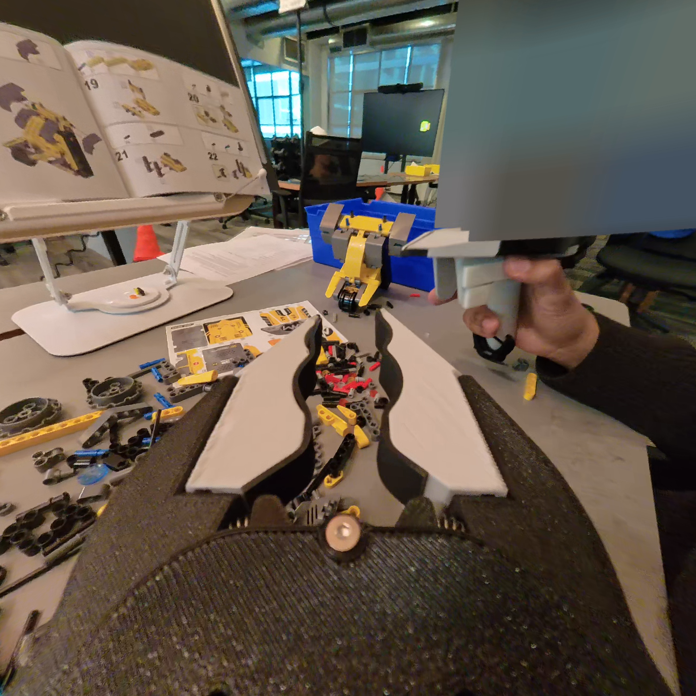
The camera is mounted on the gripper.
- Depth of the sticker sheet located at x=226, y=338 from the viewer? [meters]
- Roughly 0.353m.
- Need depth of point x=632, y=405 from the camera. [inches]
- I'd estimate 10.2in.
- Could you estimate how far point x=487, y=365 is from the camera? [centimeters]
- 33.5cm.
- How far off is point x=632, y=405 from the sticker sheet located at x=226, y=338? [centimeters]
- ~41.5cm
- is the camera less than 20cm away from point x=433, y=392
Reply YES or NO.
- YES.
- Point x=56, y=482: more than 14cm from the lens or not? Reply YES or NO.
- YES.
